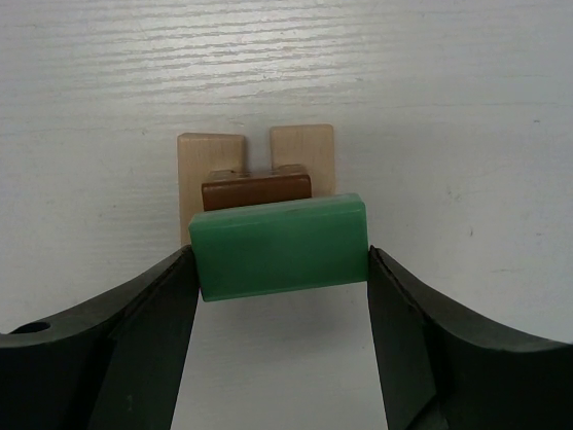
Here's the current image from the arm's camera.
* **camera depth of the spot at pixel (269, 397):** 241 mm
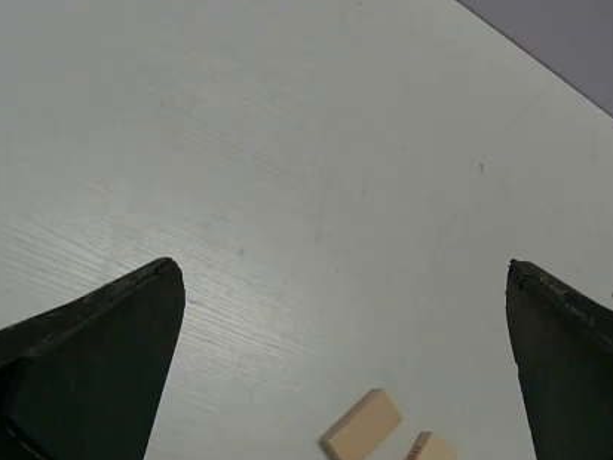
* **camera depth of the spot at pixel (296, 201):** 473 mm
